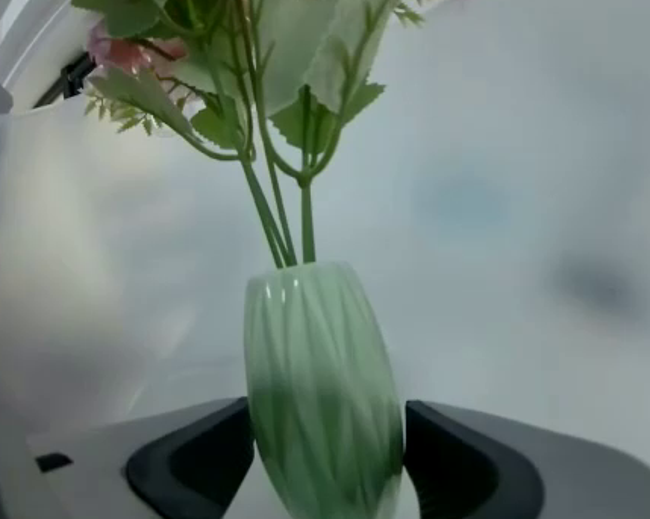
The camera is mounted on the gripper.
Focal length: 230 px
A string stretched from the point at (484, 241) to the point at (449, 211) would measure 8 cm.
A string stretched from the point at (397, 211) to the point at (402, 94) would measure 32 cm.
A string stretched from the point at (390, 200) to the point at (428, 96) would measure 33 cm.
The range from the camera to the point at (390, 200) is 39 cm.
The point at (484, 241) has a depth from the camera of 37 cm.
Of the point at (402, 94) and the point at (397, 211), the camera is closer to the point at (397, 211).
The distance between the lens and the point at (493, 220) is 38 cm.
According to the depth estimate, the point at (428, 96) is 47 cm from the camera.
